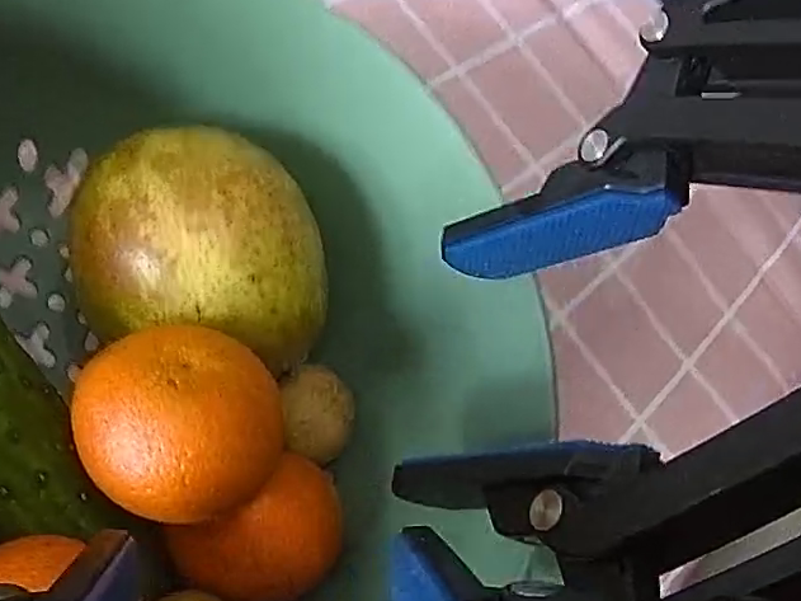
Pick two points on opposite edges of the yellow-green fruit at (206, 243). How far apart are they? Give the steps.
Actual size: about 6.0 cm
Edges: (70, 215), (323, 267)
Apparent size = sqrt((323 - 70)^2 + (267 - 215)^2) = 258 px
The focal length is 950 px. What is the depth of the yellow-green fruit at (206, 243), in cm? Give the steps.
Distance = focal length * actual size / apparent size = 950 * 6.0 / 258 = 22.1 cm
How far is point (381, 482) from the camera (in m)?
0.232
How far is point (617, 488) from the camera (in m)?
0.137
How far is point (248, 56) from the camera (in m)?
0.231
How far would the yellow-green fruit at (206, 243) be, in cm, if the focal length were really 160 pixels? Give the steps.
Distance = focal length * actual size / apparent size = 160 * 6.0 / 258 = 3.7 cm
